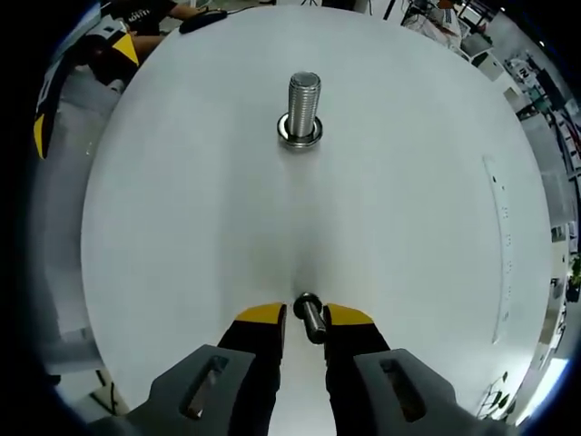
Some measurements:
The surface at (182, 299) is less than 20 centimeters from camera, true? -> yes
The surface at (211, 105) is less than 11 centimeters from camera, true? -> no
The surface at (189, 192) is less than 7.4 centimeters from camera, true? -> no
